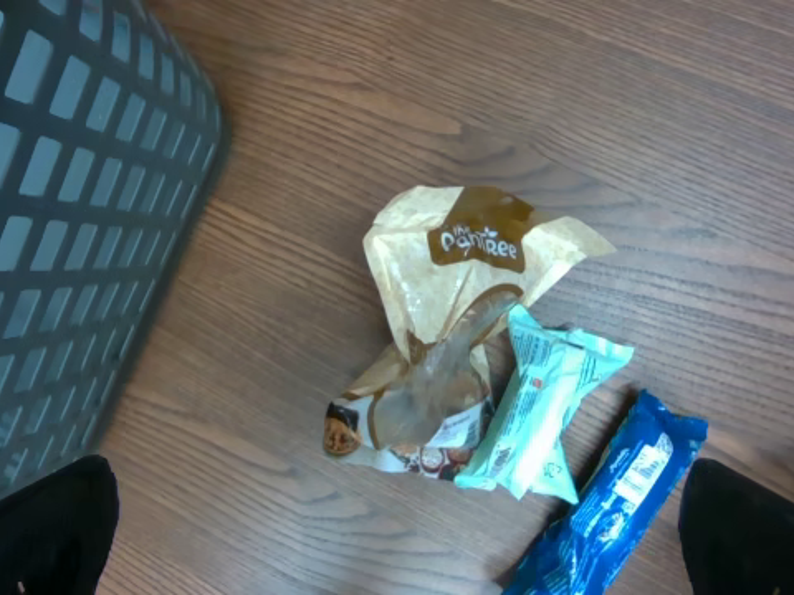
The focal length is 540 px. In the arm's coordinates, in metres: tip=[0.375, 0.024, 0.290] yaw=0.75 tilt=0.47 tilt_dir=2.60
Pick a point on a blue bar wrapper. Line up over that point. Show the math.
Blue bar wrapper: at (573, 564)
Spot straight below the gripper: (441, 356)
Offset right in the picture ~ 0.084 m
Offset up in the picture ~ -0.134 m
Picture right, in the arm's axes = (cos(yaw), sin(yaw)) = (cos(0.75), sin(0.75)) = (0.732, 0.682)
Picture up, in the arm's axes = (-sin(yaw), cos(yaw)) = (-0.682, 0.732)
Move = offset right * picture right + offset up * picture up = 0.084 * (0.732, 0.682) + (-0.134) * (-0.682, 0.732) = (0.153, -0.041) m
New position = tip + move = (0.375, 0.024) + (0.153, -0.041) = (0.528, -0.017) m
Length of the move = sqrt(0.153**2 + (-0.041)**2) = 0.158 m
Lined up to begin with (within 0.02 m)? 0.158 >= 0.02, so no
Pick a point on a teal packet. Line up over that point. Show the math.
Teal packet: at (568, 361)
Spot straight below the gripper: (441, 356)
Offset right in the picture ~ 0.078 m
Offset up in the picture ~ -0.004 m
Picture right, in the arm's axes = (cos(yaw), sin(yaw)) = (cos(0.75), sin(0.75)) = (0.732, 0.682)
Picture up, in the arm's axes = (-sin(yaw), cos(yaw)) = (-0.682, 0.732)
Move = offset right * picture right + offset up * picture up = 0.078 * (0.732, 0.682) + (-0.004) * (-0.682, 0.732) = (0.060, 0.050) m
New position = tip + move = (0.375, 0.024) + (0.060, 0.050) = (0.435, 0.074) m
Length of the move = sqrt(0.060**2 + 0.050**2) = 0.078 m
Lined up to begin with (within 0.02 m)? 0.078 >= 0.02, so no
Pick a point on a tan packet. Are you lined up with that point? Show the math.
Tan packet: at (468, 253)
Spot straight below the gripper: (441, 356)
Offset right in the picture ~ 0.015 m
Offset up in the picture ~ 0.060 m
Picture right, in the arm's axes = (cos(yaw), sin(yaw)) = (cos(0.75), sin(0.75)) = (0.732, 0.682)
Picture up, in the arm's axes = (-sin(yaw), cos(yaw)) = (-0.682, 0.732)
Move = offset right * picture right + offset up * picture up = 0.015 * (0.732, 0.682) + 0.060 * (-0.682, 0.732) = (-0.030, 0.054) m
New position = tip + move = (0.375, 0.024) + (-0.030, 0.054) = (0.345, 0.078) m
Length of the move = sqrt((-0.030)**2 + 0.054**2) = 0.062 m
Lined up (within 0.02 m)? 0.062 >= 0.02, so no
